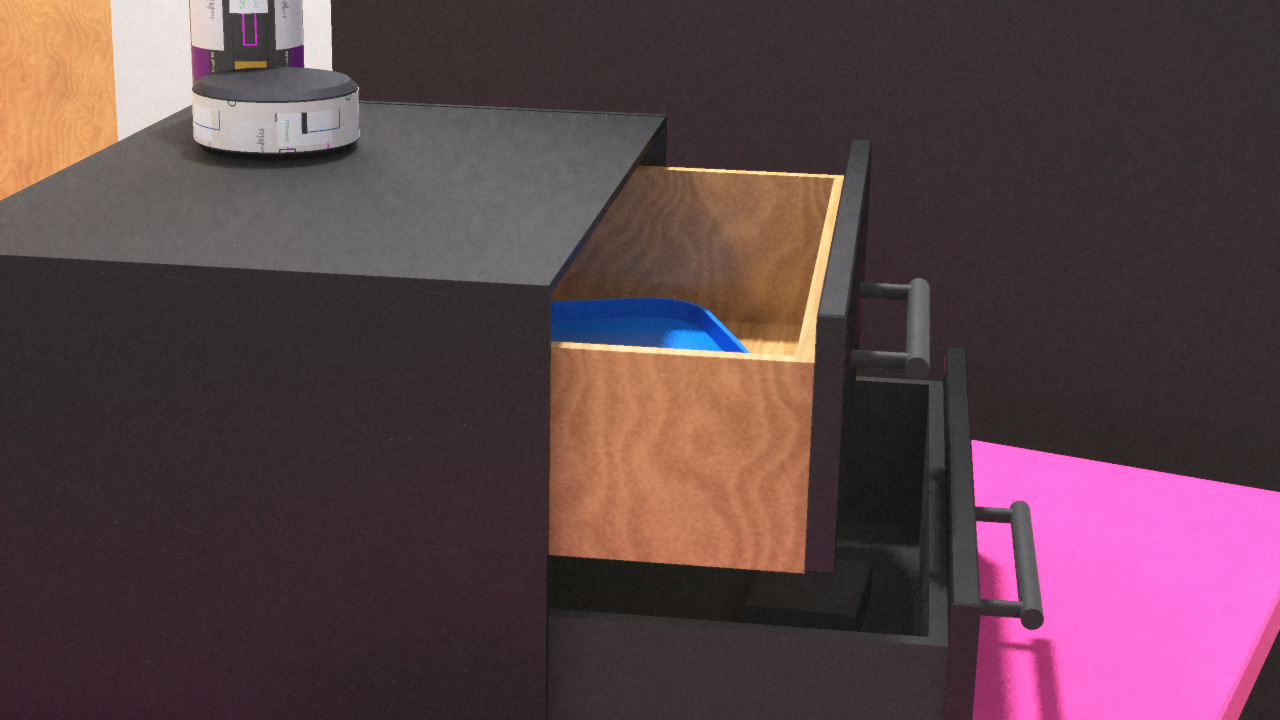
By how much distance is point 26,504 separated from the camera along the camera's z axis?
0.871 meters

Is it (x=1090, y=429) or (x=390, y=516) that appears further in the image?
(x=1090, y=429)

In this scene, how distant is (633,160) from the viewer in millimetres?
1051

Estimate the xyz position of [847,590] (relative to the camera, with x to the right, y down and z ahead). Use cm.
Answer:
(10.8, 12.0, 106.4)

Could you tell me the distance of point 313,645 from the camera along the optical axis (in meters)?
0.872

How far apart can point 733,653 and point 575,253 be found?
0.599 feet

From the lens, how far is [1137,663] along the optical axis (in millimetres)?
1054

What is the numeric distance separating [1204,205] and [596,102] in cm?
45.6

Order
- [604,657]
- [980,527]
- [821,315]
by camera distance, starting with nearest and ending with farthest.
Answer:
[821,315] < [604,657] < [980,527]

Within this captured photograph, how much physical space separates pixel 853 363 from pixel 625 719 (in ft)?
0.639

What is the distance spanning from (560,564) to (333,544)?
0.299 m

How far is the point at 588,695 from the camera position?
87.2 cm

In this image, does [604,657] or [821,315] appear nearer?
[821,315]

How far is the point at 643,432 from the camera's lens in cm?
83.4

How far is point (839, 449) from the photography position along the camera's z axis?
2.698 feet

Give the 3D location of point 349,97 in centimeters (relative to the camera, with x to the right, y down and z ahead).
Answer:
(-14.9, -13.4, 104.6)

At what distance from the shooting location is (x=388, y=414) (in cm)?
83.6
